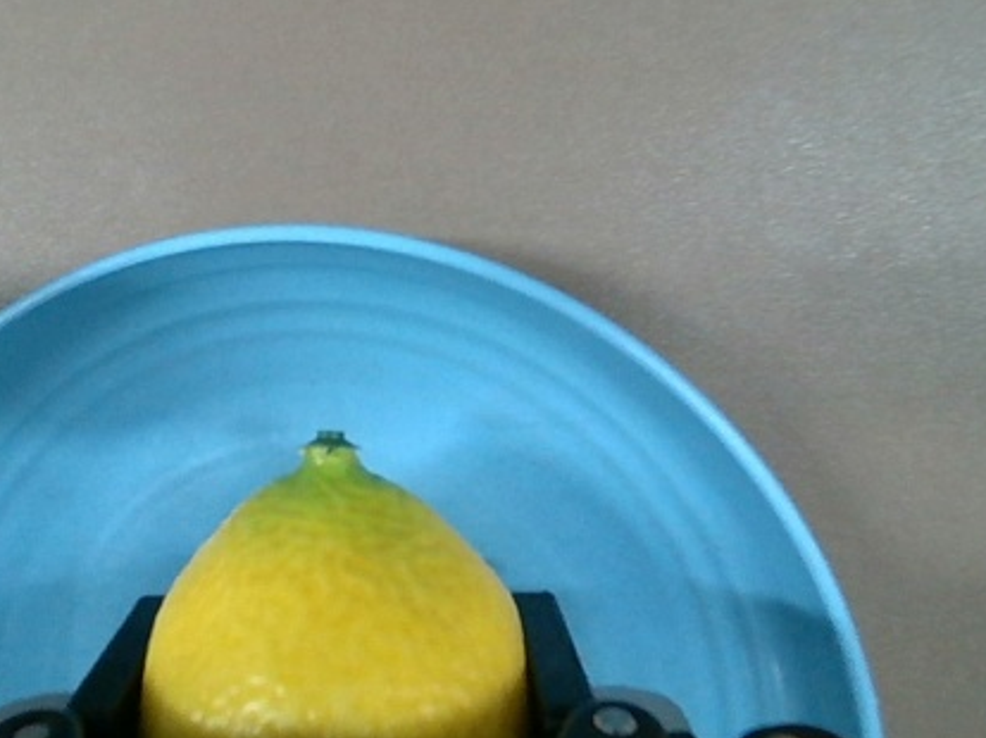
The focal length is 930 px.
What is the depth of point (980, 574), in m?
0.166
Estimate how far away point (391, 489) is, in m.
0.136
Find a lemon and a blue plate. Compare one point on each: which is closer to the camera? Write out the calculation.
Lemon: at (337, 660), depth ≈ 10.7 cm
Blue plate: at (51, 474), depth ≈ 17.2 cm
Compare the depths: 10.7 < 17.2
Answer: lemon
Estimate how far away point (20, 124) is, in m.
0.187
